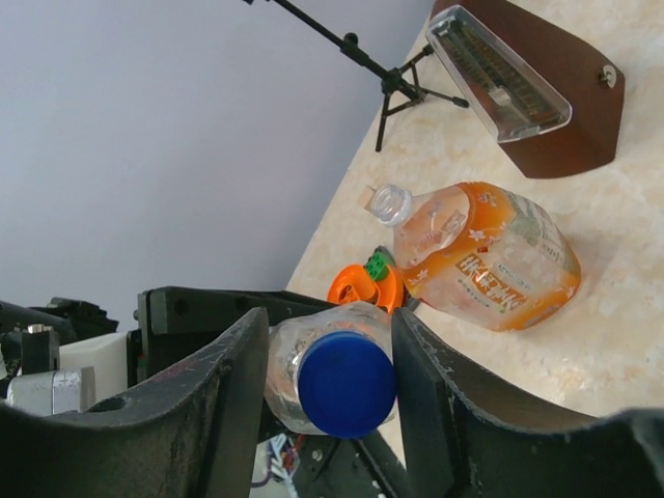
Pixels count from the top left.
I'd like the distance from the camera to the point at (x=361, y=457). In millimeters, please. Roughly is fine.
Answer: About 524 millimeters.
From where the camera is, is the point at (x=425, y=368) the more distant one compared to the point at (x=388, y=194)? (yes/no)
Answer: No.
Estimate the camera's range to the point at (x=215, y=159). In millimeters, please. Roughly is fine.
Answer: About 789 millimeters.
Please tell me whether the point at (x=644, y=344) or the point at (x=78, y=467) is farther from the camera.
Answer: The point at (x=644, y=344).
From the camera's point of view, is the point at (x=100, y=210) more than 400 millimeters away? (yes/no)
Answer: Yes.
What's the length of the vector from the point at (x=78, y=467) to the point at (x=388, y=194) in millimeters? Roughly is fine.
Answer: About 303 millimeters.
